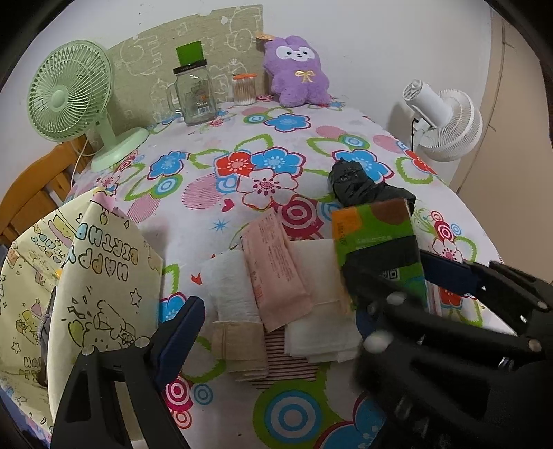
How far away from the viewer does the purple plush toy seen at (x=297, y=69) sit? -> 0.34 metres.
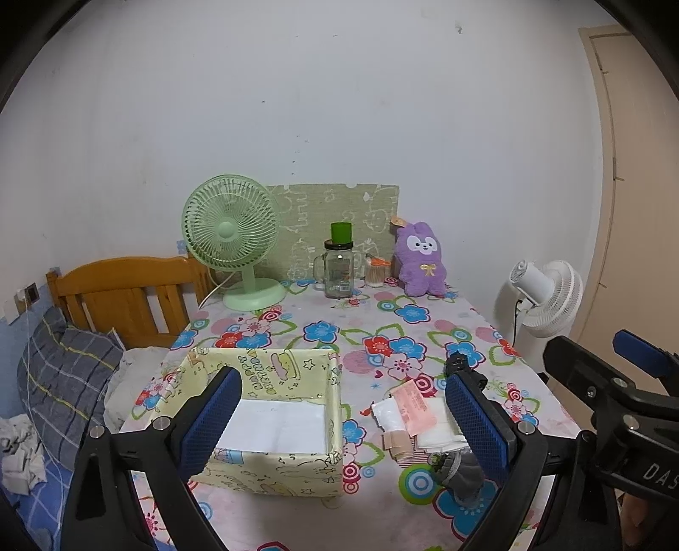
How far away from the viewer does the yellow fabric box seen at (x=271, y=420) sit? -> 0.30 metres.
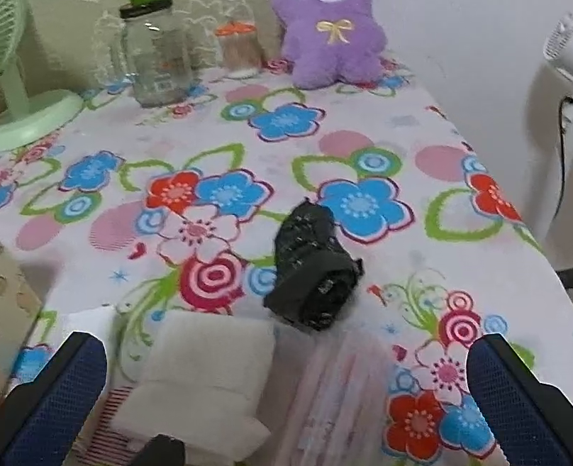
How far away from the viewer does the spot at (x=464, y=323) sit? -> 0.24 metres.
